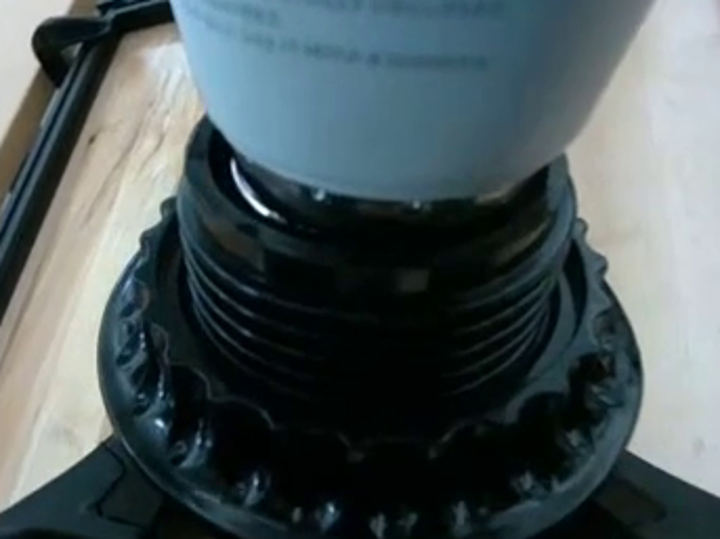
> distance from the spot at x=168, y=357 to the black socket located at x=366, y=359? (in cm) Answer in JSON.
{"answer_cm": 2.0}
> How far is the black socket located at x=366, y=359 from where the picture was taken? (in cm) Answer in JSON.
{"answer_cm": 6.2}
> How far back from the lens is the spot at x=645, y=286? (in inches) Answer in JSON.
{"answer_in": 12.3}
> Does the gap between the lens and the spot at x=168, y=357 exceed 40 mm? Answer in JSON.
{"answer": true}
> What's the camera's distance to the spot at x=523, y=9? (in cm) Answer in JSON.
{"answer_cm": 4.9}
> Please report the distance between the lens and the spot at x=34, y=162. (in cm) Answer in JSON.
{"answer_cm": 47.7}
